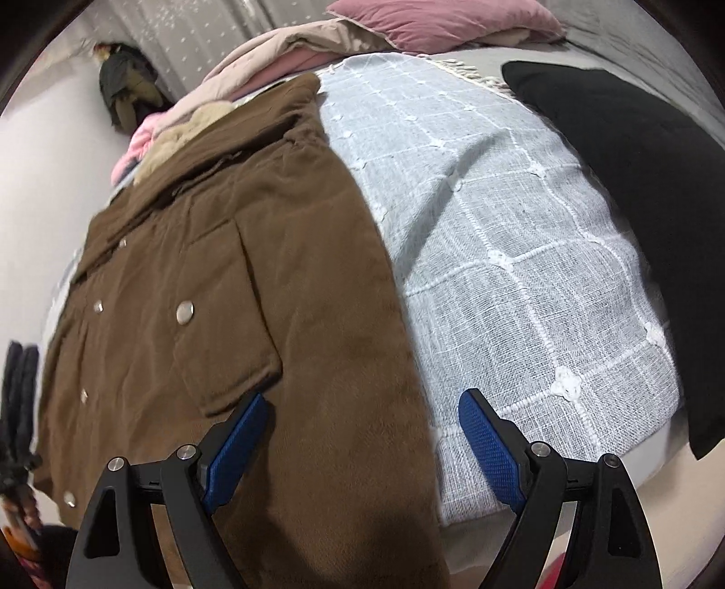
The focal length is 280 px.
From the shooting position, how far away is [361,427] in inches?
4.00

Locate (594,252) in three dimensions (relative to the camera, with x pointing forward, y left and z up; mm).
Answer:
(112, -128, 36)

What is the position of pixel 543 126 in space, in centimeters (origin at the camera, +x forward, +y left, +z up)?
(17.5, -16.9, 17.9)

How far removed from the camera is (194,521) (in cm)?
4.2

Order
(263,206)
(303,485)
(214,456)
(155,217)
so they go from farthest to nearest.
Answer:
(155,217), (263,206), (303,485), (214,456)

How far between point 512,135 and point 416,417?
233 millimetres

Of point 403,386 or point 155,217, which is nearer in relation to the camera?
point 403,386

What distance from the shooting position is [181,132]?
0.406m

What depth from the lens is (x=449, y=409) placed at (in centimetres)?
10.7

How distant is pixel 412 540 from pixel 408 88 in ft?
1.468

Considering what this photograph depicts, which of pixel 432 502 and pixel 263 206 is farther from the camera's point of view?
pixel 263 206

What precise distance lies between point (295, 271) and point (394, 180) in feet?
0.331

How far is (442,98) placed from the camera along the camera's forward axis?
24.6 cm

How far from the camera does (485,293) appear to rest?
12.6cm

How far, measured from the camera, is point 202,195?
232mm

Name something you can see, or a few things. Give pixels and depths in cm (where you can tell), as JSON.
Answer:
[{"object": "pale blue checked bedspread", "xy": [520, 253], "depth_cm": 12.7}, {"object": "black pillow", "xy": [635, 204]}]

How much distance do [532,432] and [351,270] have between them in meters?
0.114

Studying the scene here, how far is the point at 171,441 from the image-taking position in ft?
0.389
